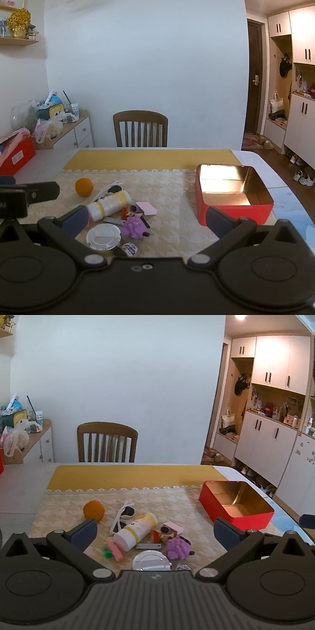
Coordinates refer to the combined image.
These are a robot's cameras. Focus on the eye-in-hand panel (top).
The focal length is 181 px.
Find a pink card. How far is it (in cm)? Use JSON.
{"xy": [146, 208], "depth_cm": 42.7}
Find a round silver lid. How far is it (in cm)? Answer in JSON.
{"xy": [103, 236], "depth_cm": 34.7}
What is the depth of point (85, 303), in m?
0.04
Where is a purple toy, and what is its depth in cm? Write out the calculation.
Position in the image: (133, 227)
Endpoints: (120, 231), (145, 225)
Apparent span = √((145 - 120)² + (231 - 225)²) = 26 px
Real span ≈ 5.3 cm
Distance = focal length · real span / apparent span = 181 · 5.3 / 26 = 36.9 cm
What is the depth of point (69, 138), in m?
1.04
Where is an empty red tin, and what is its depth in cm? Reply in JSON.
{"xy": [232, 194], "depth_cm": 49.1}
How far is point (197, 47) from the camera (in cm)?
108.4
